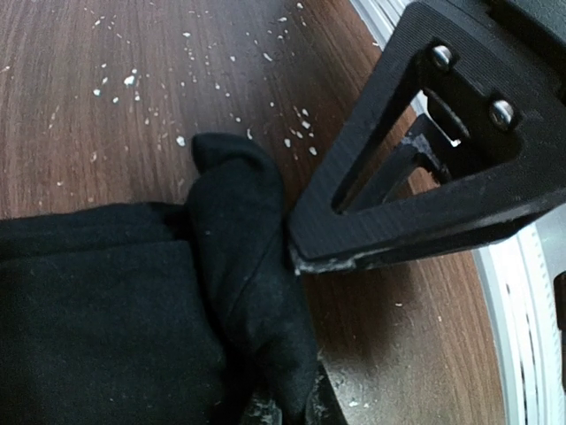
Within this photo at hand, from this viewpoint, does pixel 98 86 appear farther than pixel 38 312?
Yes

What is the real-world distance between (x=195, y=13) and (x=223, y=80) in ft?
0.184

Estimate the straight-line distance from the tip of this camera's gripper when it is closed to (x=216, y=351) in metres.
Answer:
0.028

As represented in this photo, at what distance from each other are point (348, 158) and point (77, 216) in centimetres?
8.8

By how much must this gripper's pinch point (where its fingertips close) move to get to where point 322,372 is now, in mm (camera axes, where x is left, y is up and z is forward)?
(-9, 6, -8)

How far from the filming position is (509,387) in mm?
162

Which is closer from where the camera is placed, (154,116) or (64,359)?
(64,359)

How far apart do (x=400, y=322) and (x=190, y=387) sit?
9.9 centimetres

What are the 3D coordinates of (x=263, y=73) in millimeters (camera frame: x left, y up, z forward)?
(14, 77, 142)

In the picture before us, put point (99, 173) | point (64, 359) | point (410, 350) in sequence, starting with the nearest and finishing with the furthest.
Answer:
point (64, 359) → point (99, 173) → point (410, 350)

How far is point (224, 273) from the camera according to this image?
3.38 inches

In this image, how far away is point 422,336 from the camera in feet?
0.443

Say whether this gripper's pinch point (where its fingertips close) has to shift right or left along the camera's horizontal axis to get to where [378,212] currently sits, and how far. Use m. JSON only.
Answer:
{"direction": "right", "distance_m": 0.020}

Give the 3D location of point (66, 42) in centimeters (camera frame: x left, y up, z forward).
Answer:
(10.8, 8.7, 9.8)

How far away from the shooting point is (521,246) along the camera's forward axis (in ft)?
0.725

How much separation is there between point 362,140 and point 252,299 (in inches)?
2.09

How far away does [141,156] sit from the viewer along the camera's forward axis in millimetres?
102

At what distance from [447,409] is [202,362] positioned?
0.458ft

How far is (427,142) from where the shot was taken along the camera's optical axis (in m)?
0.115

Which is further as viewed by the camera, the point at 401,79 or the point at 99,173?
the point at 99,173

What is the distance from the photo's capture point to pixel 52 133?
0.087 metres

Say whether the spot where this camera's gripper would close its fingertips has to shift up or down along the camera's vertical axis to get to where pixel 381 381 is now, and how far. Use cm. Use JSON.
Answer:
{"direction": "down", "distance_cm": 1.9}

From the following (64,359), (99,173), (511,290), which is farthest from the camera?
(511,290)

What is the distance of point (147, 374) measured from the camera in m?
0.074

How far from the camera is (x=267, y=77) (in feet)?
0.466

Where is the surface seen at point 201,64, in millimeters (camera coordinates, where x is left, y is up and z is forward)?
(43, 76, 127)
